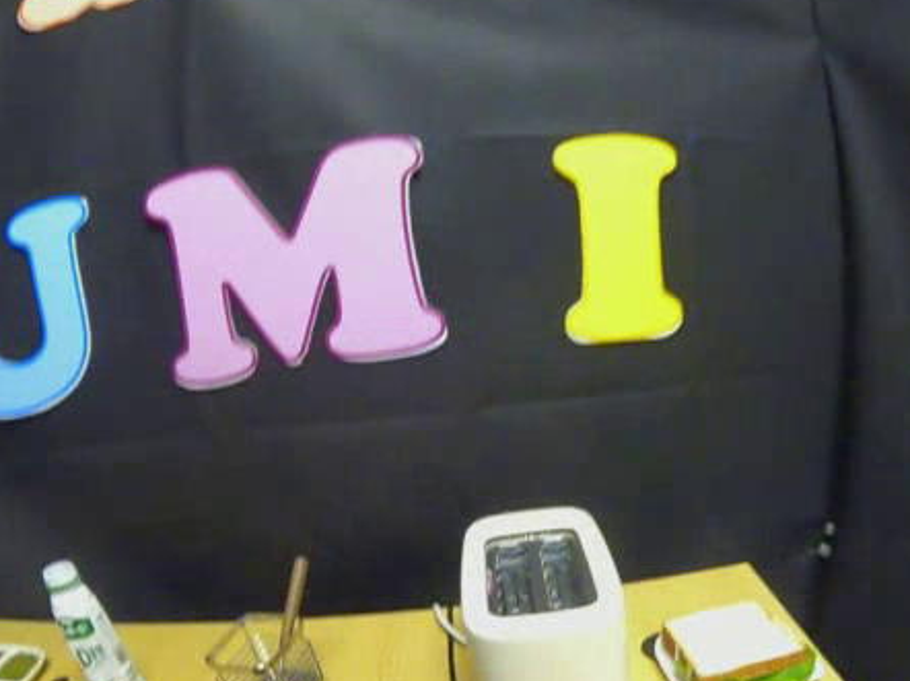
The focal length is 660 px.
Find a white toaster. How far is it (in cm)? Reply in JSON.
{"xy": [544, 624], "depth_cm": 46.8}
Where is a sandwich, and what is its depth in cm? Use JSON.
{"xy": [736, 653], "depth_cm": 53.7}
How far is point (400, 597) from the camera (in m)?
0.958
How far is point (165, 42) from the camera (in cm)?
69.9
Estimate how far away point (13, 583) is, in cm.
83.1
